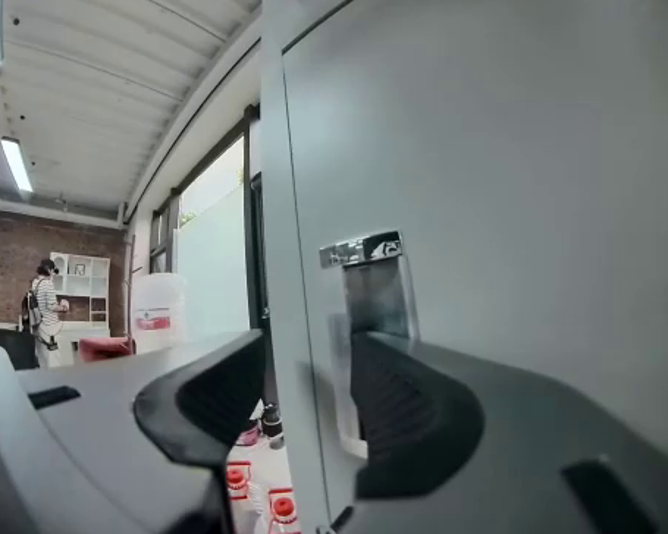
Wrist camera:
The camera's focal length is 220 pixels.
- Checking: how far is pixel (215, 235) from my camera right now? (Unit: centimetres) Tell me briefly.
- Estimated at 167.2 cm.
- Which would the camera see as farther away: pixel (194, 122) or the metal latch plate? Answer in a sentence.
- Pixel (194, 122) is the more distant one.
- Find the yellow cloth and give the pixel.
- There isn't a yellow cloth in this view.
